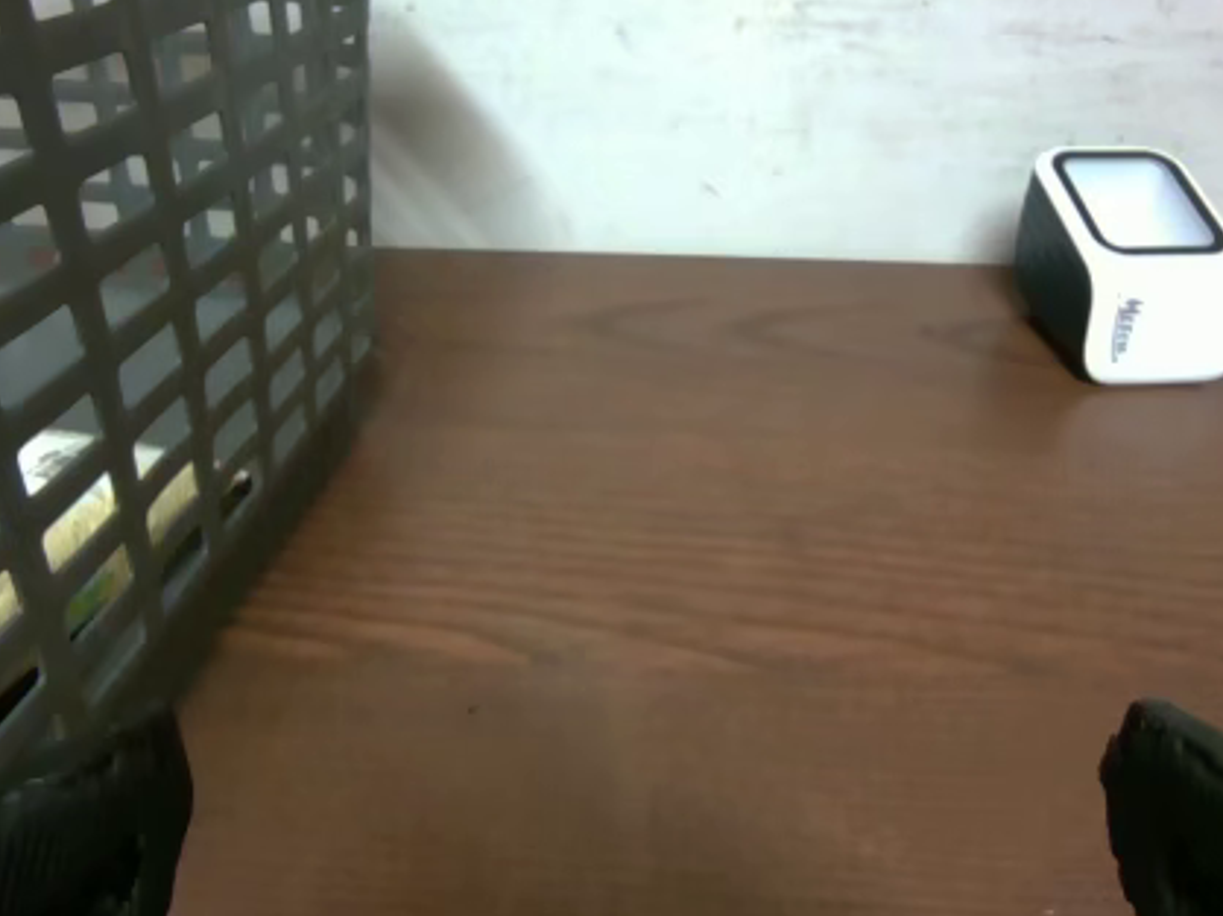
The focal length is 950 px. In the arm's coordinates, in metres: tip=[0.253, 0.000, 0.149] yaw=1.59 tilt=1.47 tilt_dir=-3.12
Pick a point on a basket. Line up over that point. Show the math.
Basket: at (89, 299)
Where the gripper would land: below the image
Gap right in the image ~ -0.125 m
Gap up in the image ~ 0.133 m
Image right, in the arm's axes = (cos(yaw), sin(yaw)) = (cos(1.59), sin(1.59)) = (-0.019, 1.000)
Image up, in the arm's axes = (-sin(yaw), cos(yaw)) = (-1.000, -0.019)
Move = gap right * image right + gap up * image up = -0.125 * (-0.019, 1.000) + 0.133 * (-1.000, -0.019) = (-0.131, -0.128) m
Goal = tip + move = (0.253, 0.000) + (-0.131, -0.128) = (0.122, -0.128) m
Distance to move = sqrt((-0.131)**2 + (-0.128)**2) = 0.183 m
Lined up already (within 0.02 m)? 0.183 >= 0.02, so no
